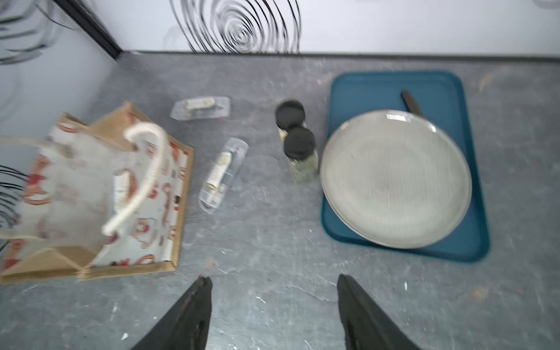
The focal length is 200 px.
Operator: Please tell me the depth of the surface at [74, 281] as seen from the camera. Round it.
Robot: The camera is 37 cm from the surface at [74, 281].
Operator: Tell me how far into the scene the surface at [402, 16] sits, measured from the camera. Round it.
Robot: Depth: 36 cm.
Operator: From this vantage point, how far off is the surface at [177, 136]? Round it.
Robot: Close to 44 cm.
Operator: I'd like the distance from the camera to the surface at [402, 158]. Round it.
Robot: Somewhere near 31 cm.
